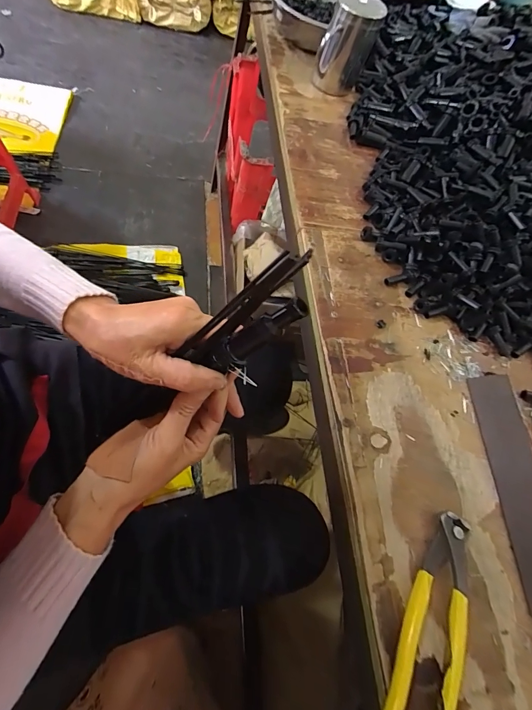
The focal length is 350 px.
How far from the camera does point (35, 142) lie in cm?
120.6

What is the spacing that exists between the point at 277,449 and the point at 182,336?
33.81 inches

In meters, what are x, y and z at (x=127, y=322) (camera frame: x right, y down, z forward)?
(-0.106, -0.026, 0.251)

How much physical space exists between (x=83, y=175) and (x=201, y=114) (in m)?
0.635

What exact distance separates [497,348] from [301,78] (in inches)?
21.59

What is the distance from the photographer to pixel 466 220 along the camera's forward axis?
19.02 inches

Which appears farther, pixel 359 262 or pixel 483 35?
pixel 483 35

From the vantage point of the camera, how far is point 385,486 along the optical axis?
1.215 ft

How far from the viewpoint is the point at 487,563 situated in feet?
1.211

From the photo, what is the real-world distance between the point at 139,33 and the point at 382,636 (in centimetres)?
238.5

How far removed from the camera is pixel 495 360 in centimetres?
47.0

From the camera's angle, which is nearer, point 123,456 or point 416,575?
point 123,456

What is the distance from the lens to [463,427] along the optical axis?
42.0 centimetres

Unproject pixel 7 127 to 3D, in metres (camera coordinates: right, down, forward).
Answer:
(-1.025, -0.896, 1.191)

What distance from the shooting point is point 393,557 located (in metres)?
0.346

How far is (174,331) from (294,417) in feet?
2.954

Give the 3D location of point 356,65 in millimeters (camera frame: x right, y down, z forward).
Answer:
(160, -537, 629)

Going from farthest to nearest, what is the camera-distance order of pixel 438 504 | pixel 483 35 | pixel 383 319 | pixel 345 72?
1. pixel 483 35
2. pixel 345 72
3. pixel 383 319
4. pixel 438 504

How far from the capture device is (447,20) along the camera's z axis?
0.730m

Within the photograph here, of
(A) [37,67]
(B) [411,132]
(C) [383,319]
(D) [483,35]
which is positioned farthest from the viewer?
(A) [37,67]

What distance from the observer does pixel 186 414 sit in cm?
27.3

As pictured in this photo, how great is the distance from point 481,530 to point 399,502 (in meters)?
0.083
